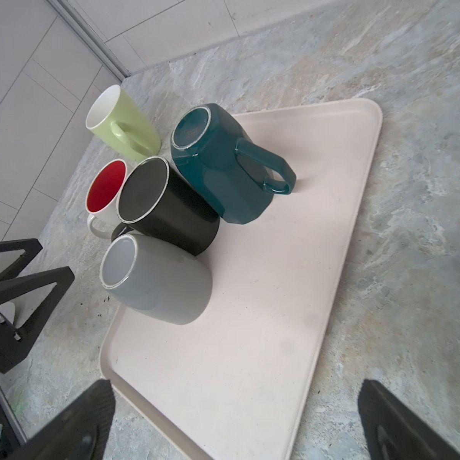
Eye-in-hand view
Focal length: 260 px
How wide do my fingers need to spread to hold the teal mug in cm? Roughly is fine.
8

